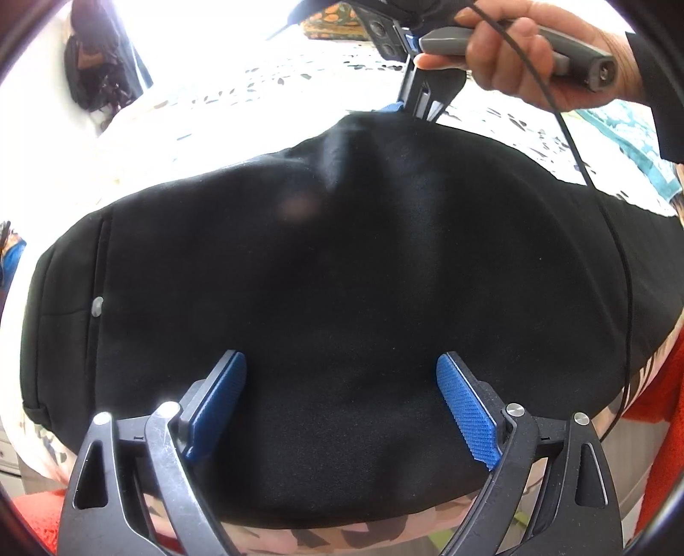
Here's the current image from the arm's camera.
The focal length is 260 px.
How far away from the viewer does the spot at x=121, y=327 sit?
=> 0.103 metres
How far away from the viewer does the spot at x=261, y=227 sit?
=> 0.130 metres
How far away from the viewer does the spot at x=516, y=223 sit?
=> 0.139 metres
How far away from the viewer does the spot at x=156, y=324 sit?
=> 0.109 metres
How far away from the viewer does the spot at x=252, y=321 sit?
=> 0.116 metres
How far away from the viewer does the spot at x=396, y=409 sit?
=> 0.097 metres
